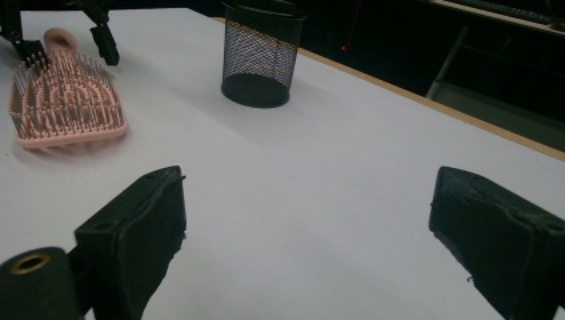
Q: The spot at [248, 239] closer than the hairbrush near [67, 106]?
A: yes
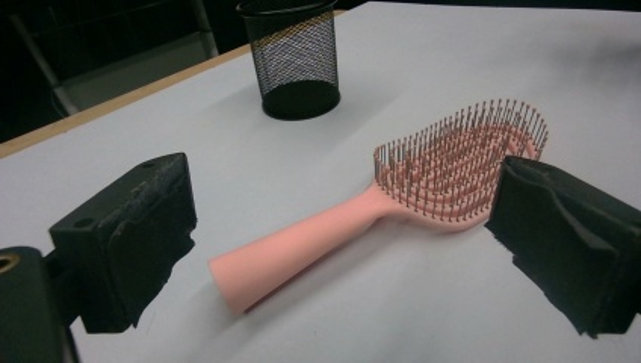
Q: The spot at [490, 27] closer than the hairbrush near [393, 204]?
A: no
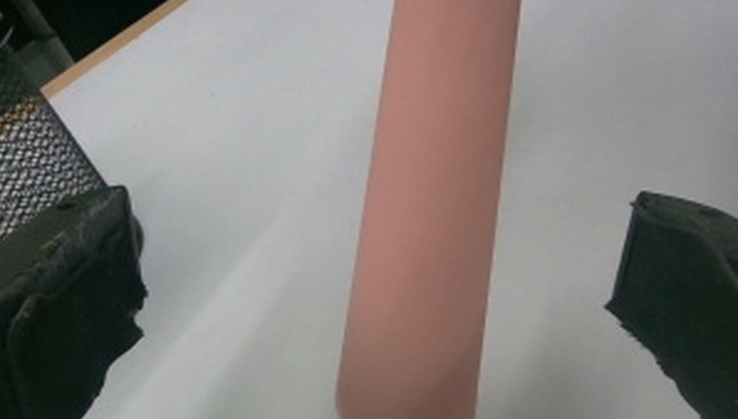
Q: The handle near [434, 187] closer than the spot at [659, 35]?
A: yes
